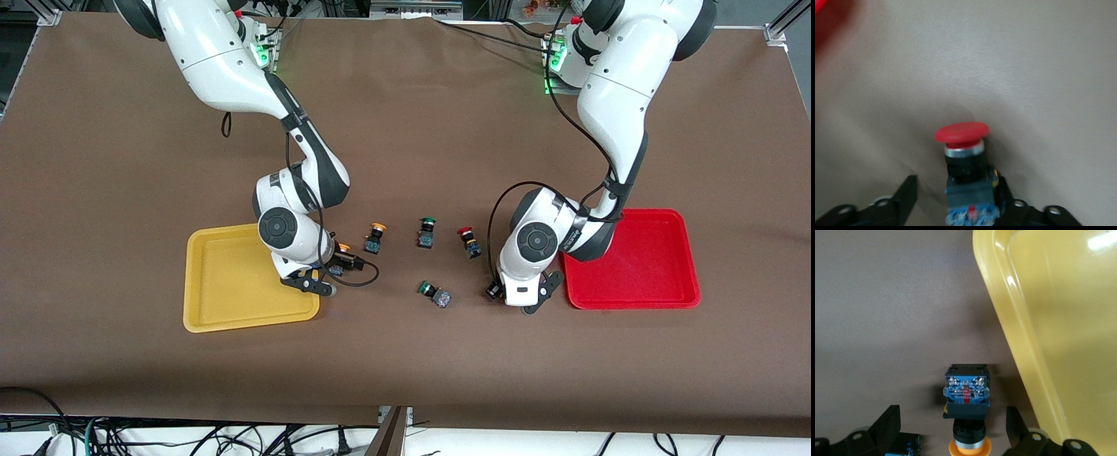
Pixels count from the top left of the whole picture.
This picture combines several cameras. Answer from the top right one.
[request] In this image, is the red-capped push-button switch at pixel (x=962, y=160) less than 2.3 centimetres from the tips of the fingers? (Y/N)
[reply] N.
